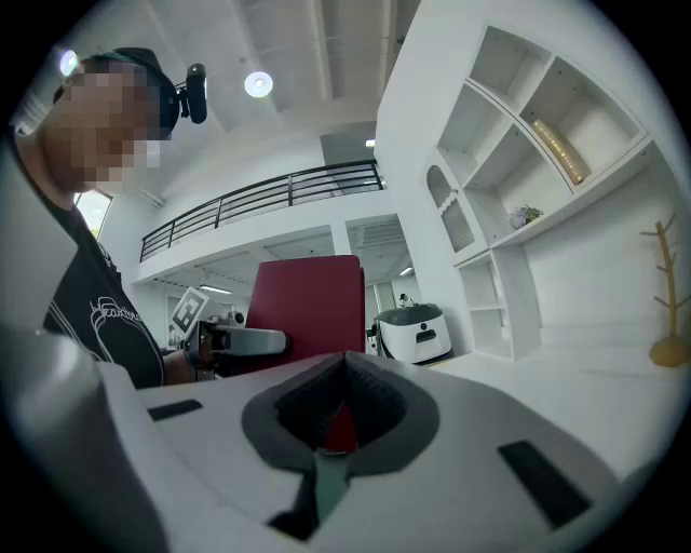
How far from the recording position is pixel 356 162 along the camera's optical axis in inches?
101.51

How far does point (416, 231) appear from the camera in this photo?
173.8 cm

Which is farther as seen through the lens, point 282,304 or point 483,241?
point 483,241

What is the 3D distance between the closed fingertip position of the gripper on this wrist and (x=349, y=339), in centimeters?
6.3

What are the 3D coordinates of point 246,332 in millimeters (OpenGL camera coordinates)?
(-111, -63, -161)

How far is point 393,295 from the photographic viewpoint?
5784 millimetres

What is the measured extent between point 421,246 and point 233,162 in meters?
4.240

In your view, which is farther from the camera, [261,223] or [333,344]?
[261,223]

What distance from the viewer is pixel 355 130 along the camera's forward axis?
2.905m

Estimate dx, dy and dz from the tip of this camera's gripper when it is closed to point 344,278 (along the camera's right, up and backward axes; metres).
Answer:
(0.006, 0.050, -0.091)

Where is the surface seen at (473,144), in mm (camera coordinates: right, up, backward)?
(728, 751, -633)

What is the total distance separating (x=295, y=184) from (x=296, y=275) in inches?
117.86

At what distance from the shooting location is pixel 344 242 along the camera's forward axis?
6.906 feet

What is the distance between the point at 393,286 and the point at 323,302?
592.1cm

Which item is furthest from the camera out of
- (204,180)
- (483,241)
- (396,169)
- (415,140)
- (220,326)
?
(204,180)

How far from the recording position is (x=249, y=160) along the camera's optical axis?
283.7 centimetres

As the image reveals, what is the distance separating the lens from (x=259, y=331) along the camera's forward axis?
0.163 m

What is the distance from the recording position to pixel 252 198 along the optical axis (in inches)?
102.68

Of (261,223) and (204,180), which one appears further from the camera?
(204,180)

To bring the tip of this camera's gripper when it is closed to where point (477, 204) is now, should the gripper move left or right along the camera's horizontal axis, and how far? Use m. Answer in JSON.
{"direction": "right", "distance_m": 0.624}

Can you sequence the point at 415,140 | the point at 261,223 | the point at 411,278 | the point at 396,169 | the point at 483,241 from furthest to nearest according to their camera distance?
the point at 411,278 > the point at 261,223 > the point at 396,169 > the point at 415,140 > the point at 483,241

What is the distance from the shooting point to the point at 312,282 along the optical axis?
0.657ft

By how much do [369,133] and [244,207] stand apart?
306.5cm

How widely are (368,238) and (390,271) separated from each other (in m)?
2.699

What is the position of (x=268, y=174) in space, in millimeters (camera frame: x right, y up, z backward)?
(-1554, 2030, -2783)

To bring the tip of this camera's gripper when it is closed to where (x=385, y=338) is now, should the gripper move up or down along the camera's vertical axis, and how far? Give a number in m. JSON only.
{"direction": "down", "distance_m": 0.469}

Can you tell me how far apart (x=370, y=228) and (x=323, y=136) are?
8.007 feet
